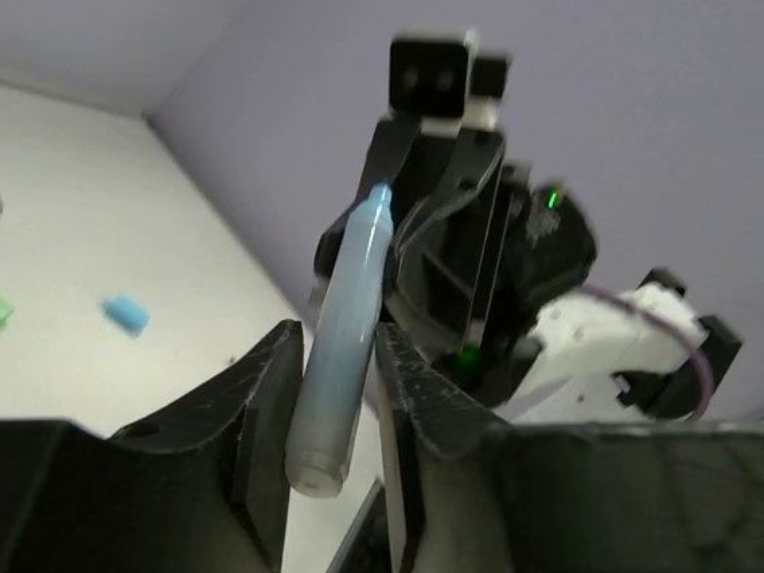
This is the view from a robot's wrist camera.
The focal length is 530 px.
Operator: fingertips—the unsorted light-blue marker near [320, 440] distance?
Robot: 4.1 centimeters
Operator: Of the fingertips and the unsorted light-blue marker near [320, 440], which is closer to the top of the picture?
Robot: the fingertips
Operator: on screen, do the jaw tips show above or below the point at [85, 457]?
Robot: above
